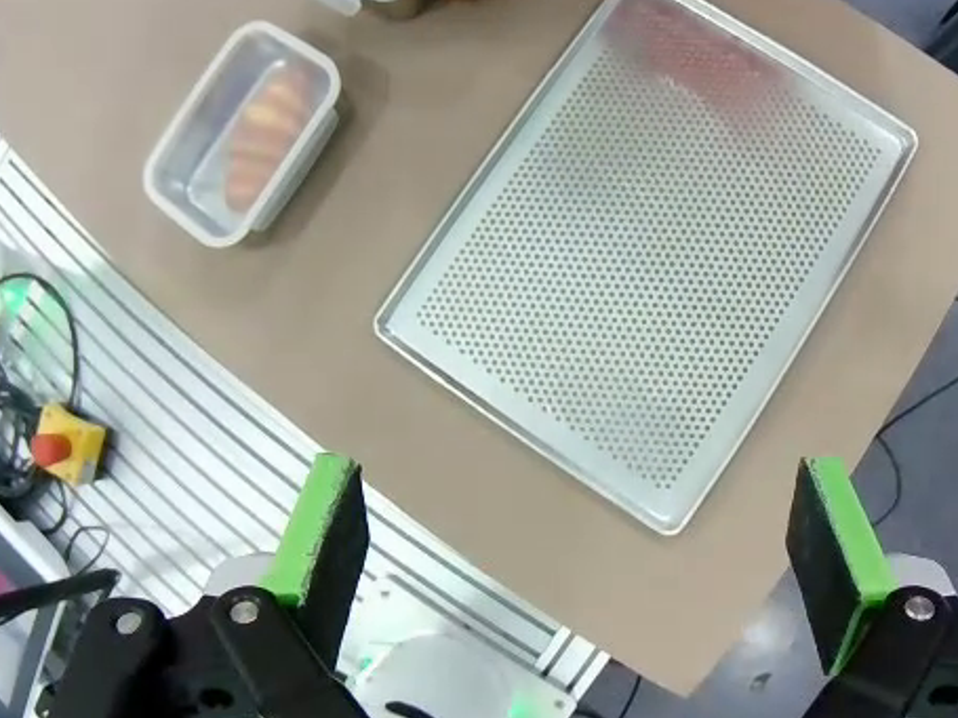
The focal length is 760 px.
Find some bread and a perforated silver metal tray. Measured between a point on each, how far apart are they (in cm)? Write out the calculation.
Bread: at (276, 112), depth ≈ 63.4 cm
Perforated silver metal tray: at (617, 289), depth ≈ 62.7 cm
Offset in the image plane ≈ 33.9 cm
Depth offset = 63.4 − 62.7 = 0.7 cm
Straight-line distance = √(offset in the image plane² + depth offset²) = √(33.9² + 0.7²) = 33.9 cm
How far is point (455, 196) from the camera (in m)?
0.65
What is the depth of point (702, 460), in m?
0.59
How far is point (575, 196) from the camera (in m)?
0.64
